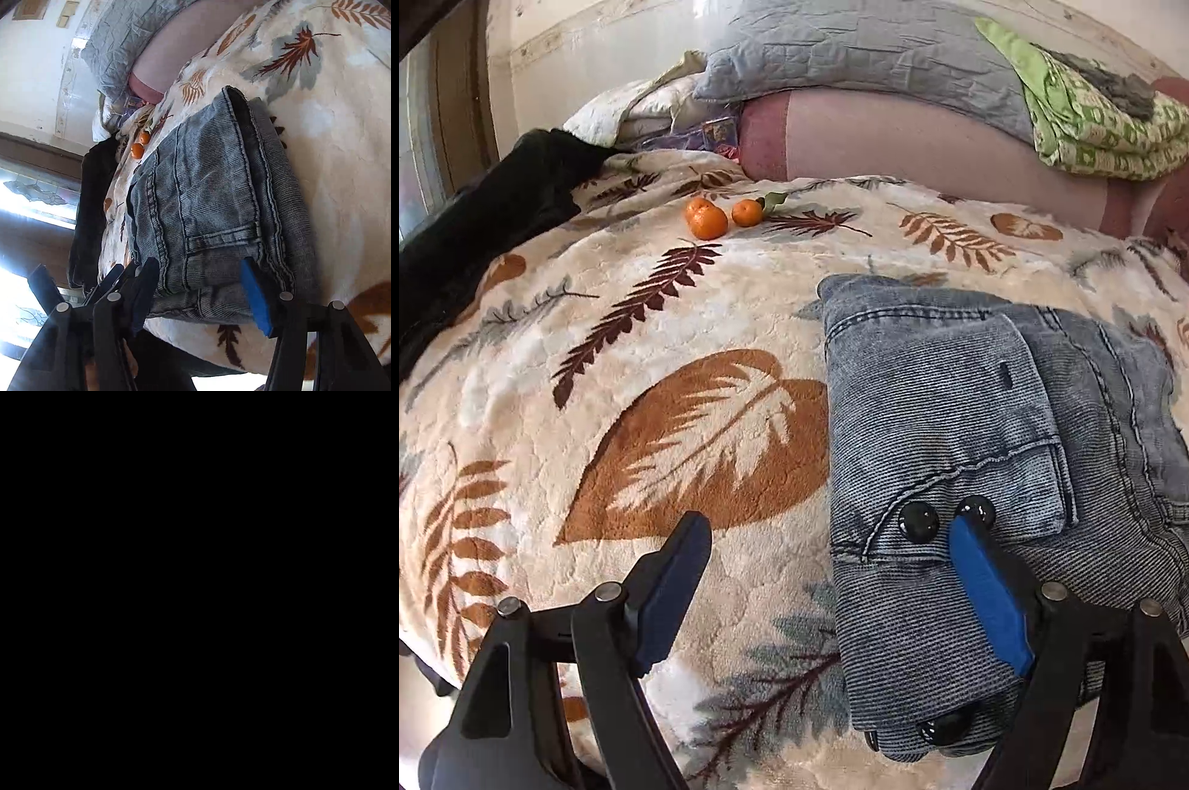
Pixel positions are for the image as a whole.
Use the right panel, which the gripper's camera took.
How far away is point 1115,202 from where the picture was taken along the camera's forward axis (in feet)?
1.517

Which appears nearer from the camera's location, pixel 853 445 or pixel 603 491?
pixel 853 445

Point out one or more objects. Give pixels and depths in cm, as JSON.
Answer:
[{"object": "pants", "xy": [982, 438], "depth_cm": 12.1}, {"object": "leafy blanket", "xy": [598, 388], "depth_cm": 20.8}]

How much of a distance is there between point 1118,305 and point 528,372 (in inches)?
22.13

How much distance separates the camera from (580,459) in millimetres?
171

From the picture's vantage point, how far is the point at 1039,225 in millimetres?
451

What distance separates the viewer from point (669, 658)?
11.0 cm

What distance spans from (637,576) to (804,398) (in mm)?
137

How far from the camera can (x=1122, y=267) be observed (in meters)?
0.366

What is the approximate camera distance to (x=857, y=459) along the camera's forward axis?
13.3 centimetres

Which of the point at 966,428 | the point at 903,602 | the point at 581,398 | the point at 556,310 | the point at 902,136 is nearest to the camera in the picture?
the point at 903,602

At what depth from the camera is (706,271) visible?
0.309 meters

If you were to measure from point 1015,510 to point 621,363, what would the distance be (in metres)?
0.230

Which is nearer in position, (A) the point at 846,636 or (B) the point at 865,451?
(A) the point at 846,636

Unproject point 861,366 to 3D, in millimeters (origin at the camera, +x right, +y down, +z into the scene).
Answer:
(29, -12, 158)

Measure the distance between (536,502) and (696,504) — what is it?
0.294 feet

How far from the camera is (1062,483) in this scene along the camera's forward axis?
10.1 cm

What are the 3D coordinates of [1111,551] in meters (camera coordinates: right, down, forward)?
(0.107, 0.052, 0.084)
